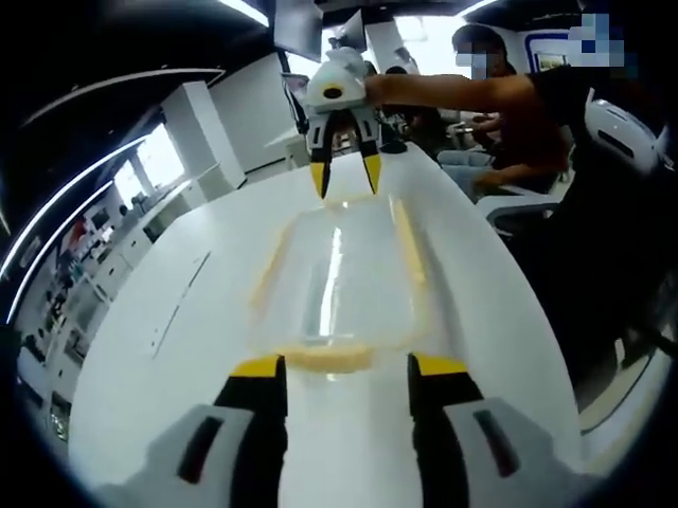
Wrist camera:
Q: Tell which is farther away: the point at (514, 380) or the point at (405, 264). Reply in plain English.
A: The farther one is the point at (405, 264).
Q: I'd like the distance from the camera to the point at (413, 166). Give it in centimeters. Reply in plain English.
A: Estimated at 50.4 cm.
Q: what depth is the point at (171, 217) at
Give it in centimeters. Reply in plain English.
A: It's about 239.8 cm away.
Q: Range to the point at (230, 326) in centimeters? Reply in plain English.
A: 27.4 cm, roughly.
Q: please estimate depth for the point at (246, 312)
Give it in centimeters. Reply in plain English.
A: Somewhere near 28.7 cm.
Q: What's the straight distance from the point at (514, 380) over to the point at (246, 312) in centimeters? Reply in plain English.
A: I get 32.9 cm.
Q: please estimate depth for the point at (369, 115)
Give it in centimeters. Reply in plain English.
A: It's 26.4 cm away.
